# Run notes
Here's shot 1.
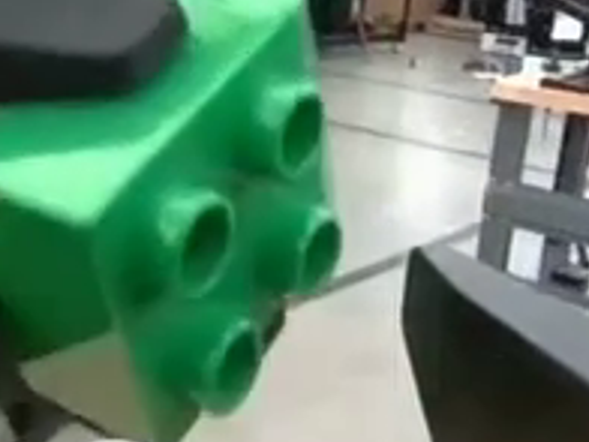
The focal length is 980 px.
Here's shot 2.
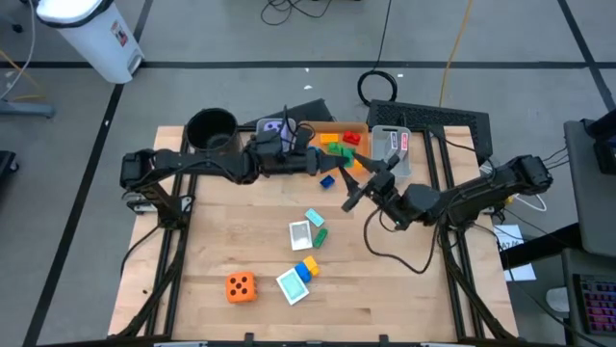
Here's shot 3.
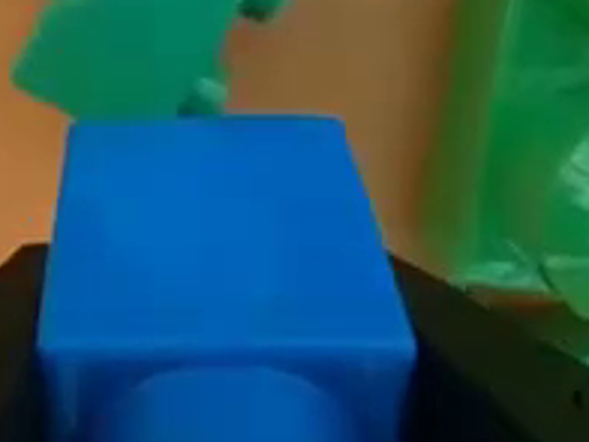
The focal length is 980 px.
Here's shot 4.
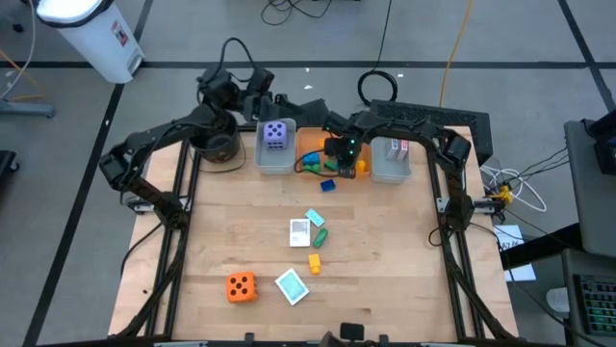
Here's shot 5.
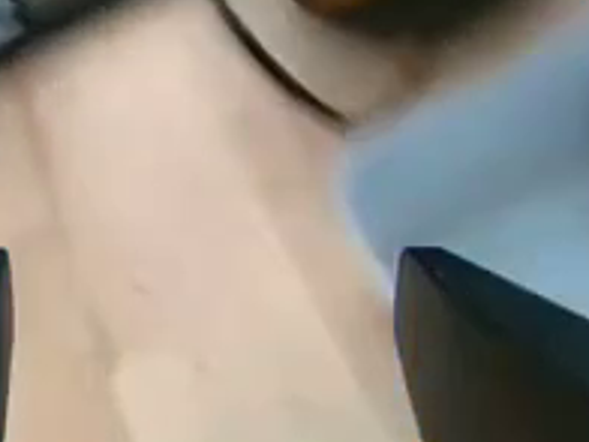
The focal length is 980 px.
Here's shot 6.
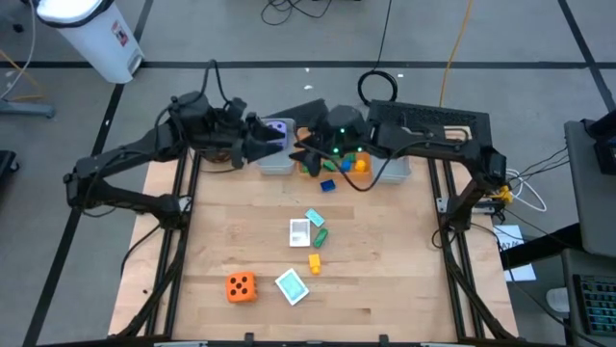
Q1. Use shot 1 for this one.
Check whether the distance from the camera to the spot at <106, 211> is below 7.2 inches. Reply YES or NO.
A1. YES

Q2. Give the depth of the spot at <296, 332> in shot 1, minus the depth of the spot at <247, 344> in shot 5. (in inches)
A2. 97.4

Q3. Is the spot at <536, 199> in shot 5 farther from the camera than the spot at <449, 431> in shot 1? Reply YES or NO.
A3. YES

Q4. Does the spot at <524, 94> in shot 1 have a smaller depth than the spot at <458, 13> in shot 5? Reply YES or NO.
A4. NO

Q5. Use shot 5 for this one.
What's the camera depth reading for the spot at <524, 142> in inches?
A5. 15.3

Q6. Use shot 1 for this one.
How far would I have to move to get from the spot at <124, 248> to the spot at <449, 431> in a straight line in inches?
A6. 1.5

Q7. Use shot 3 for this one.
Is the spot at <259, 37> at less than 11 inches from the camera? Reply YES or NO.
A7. YES

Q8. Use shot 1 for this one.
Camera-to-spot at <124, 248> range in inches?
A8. 3.2

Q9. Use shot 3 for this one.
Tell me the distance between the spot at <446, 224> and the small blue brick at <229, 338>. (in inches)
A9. 2.7

